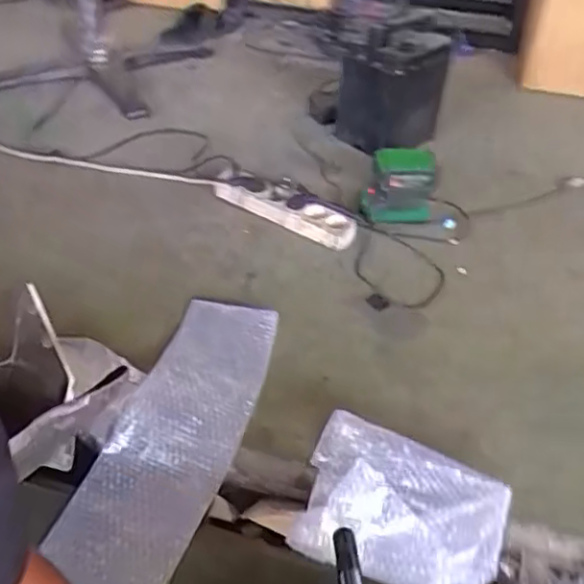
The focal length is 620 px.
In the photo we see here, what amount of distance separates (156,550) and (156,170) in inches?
32.04

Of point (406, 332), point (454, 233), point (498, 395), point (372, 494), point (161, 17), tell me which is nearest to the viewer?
point (372, 494)

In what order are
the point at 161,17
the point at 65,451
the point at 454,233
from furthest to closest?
the point at 161,17 → the point at 454,233 → the point at 65,451

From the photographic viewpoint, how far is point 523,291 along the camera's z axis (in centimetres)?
105.9

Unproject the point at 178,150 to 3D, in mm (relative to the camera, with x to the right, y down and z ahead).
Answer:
(-241, -300, 1321)

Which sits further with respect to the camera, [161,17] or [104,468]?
[161,17]

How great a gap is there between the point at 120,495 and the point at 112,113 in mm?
984

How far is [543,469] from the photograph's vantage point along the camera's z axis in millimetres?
791

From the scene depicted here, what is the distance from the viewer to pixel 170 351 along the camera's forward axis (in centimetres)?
90.6

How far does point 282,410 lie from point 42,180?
2.294 feet

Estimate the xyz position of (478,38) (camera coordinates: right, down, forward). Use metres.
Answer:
(0.542, -0.734, 1.811)

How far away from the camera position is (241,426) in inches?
32.00

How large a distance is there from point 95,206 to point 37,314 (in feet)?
1.273

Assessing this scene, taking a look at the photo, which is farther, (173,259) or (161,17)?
(161,17)

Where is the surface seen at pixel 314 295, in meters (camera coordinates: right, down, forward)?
(0.036, 0.005, 0.984)

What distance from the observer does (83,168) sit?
121.5cm

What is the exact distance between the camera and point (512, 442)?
32.21 inches

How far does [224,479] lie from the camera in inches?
30.34

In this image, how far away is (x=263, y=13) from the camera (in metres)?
1.862

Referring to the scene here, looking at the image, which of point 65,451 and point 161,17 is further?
point 161,17

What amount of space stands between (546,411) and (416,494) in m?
0.233

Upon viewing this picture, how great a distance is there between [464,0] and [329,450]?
1.668m

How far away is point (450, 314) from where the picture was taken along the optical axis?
100.4 cm
